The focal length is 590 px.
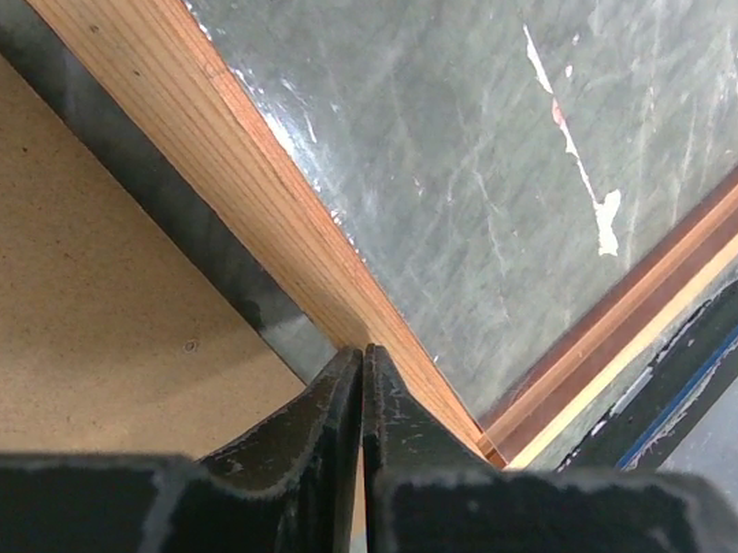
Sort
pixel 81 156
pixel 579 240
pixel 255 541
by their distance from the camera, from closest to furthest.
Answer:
pixel 255 541 → pixel 81 156 → pixel 579 240

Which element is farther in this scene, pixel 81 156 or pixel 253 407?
pixel 253 407

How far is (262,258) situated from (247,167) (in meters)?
0.028

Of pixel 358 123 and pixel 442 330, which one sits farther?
pixel 442 330

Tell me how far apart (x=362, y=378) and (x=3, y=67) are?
82 mm

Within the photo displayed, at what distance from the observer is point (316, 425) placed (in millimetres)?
90

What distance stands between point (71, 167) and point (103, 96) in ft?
0.048

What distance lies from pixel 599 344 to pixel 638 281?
1.27 inches

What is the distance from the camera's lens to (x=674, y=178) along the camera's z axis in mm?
235

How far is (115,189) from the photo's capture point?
115mm

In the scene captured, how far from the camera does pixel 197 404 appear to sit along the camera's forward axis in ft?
0.494

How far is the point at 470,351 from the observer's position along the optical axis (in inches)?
8.37

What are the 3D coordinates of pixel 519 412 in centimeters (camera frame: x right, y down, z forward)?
(6.1, 5.5, 23.8)

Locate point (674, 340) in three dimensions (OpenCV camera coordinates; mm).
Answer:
(164, 34, 310)

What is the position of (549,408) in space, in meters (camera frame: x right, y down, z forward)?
(0.073, 0.054, 0.237)

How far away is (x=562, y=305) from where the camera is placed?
233 mm

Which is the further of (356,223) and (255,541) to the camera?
(356,223)

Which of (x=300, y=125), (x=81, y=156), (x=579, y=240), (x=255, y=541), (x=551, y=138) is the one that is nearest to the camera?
(x=255, y=541)

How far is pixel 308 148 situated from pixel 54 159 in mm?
54

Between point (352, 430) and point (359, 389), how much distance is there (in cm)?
2.6

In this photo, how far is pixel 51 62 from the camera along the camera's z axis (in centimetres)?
10.4

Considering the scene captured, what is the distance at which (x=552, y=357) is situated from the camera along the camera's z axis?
0.241m

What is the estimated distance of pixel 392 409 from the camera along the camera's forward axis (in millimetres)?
97
